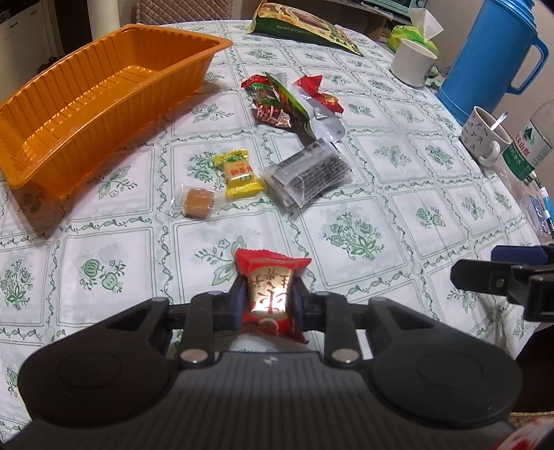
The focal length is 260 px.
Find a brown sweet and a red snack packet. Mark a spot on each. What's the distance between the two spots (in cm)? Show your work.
Brown sweet: pixel (199, 202), depth: about 19.1 cm
Red snack packet: pixel (270, 272), depth: about 14.5 cm
Difference in the image plane: about 6.9 cm
Depth difference = 19.1 - 14.5 = 4.6 cm
Total distance = sqrt(difference in the image plane^2 + depth difference^2) = sqrt(6.9^2 + 4.6^2) = 8.3 cm
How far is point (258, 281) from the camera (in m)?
0.141
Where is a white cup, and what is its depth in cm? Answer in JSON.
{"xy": [412, 61], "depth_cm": 37.4}
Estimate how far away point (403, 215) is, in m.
0.229
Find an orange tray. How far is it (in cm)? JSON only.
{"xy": [81, 108], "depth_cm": 25.2}
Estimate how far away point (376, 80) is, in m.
0.399
